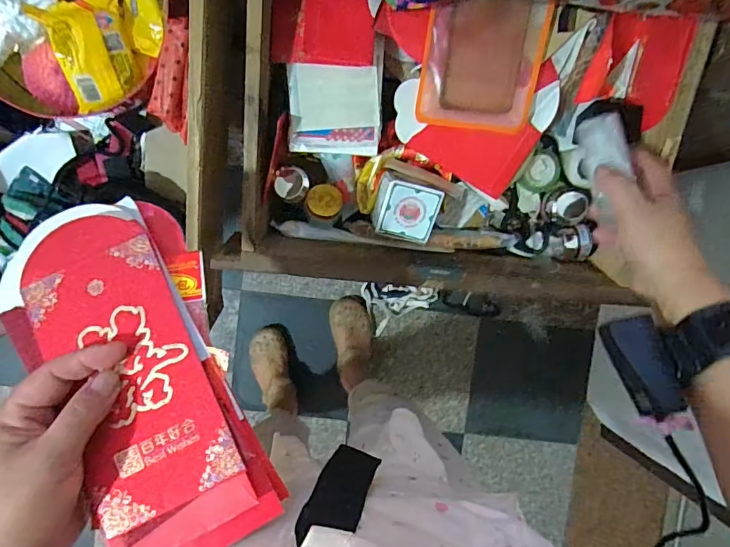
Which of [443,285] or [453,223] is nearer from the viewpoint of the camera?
[443,285]

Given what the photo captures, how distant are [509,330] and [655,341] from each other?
3.029 feet

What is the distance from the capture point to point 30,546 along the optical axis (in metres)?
0.24

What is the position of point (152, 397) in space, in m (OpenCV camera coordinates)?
(-0.131, 0.077, 0.288)

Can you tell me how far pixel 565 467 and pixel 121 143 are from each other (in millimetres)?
1312

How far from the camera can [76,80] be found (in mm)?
444

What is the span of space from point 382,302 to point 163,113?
81.6cm

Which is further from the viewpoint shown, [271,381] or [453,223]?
[271,381]

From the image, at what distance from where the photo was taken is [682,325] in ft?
1.13

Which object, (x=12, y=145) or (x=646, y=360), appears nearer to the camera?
(x=646, y=360)

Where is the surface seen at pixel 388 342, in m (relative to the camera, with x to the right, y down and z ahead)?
(0.059, 0.176, 1.208)

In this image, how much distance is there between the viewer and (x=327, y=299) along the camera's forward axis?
3.959 feet

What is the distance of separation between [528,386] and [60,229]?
4.009 feet

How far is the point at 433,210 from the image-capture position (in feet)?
1.60

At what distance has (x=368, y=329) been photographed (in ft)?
3.83

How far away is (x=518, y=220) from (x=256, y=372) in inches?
30.65

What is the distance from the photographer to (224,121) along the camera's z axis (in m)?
0.52

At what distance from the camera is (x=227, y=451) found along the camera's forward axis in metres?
0.28

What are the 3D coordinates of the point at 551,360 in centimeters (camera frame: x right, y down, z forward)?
(50.0, 23.5, 129.4)

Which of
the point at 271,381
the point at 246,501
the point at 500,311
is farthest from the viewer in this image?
the point at 500,311

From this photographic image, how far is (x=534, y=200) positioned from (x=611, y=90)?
0.457 feet

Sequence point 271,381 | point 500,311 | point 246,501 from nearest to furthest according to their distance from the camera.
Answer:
point 246,501, point 271,381, point 500,311

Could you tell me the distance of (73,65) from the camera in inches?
17.10
